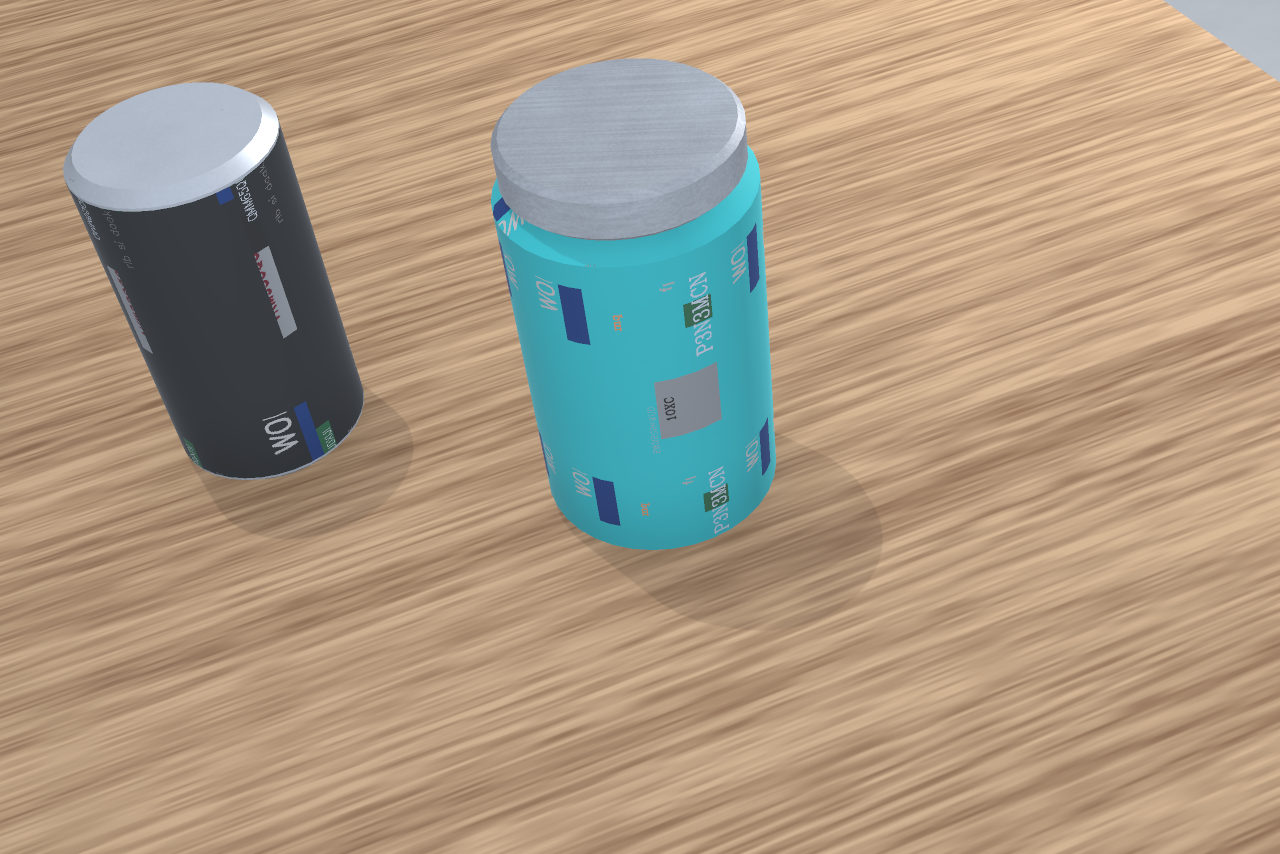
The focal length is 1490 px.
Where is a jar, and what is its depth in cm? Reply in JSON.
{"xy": [640, 297], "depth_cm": 39.7}
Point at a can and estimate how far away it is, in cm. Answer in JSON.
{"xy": [219, 276], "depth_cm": 45.3}
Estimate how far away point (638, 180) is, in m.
0.382
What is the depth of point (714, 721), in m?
0.426
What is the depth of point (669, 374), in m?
0.417
